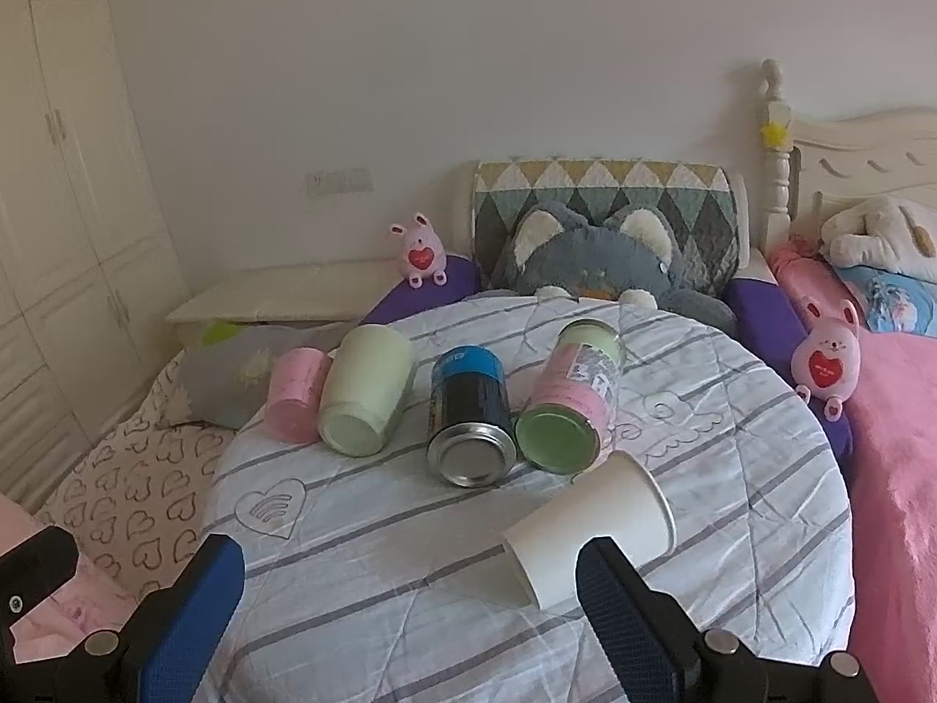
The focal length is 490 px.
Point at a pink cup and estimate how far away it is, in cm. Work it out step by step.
Location: (298, 394)
Opposite edges: (288, 442), (304, 347)
Size in the image = √((304 − 288)² + (442 − 347)²) = 96 px
Real size ≈ 9.2 cm
Depth = focal length × real size ÷ size in the image = 490 × 9.2 ÷ 96 = 47.0 cm
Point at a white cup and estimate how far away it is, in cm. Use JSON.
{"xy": [608, 508], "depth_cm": 25.6}
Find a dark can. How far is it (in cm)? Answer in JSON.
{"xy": [471, 418], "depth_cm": 34.9}
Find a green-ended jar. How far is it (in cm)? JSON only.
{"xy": [565, 410], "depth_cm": 33.8}
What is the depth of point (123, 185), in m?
1.684
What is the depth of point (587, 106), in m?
1.054
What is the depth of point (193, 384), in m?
1.345
